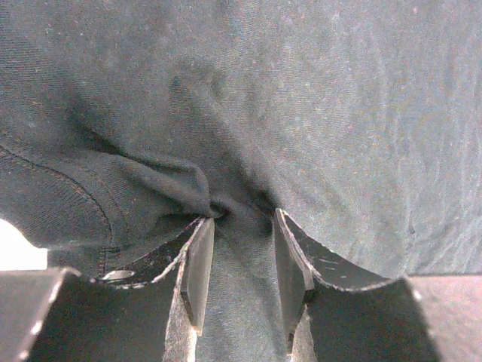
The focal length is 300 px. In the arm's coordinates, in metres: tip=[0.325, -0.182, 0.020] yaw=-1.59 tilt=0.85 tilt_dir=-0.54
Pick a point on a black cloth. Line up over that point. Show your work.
Black cloth: at (153, 115)
Where the gripper would land: (236, 216)
Gap right in the image ~ -0.039 m
Gap up in the image ~ 0.051 m
Image right, in the arm's axes = (cos(yaw), sin(yaw)) = (cos(-1.59), sin(-1.59)) = (-0.019, -1.000)
Image up, in the arm's axes = (-sin(yaw), cos(yaw)) = (1.000, -0.019)
Move = gap right * image right + gap up * image up = -0.039 * (-0.019, -1.000) + 0.051 * (1.000, -0.019) = (0.052, 0.038) m
Goal = tip + move = (0.325, -0.182) + (0.052, 0.038) = (0.377, -0.144) m
Length of the move = sqrt(0.052**2 + 0.038**2) = 0.064 m
Lined up before the move (within 0.02 m)? 0.064 >= 0.02, so no
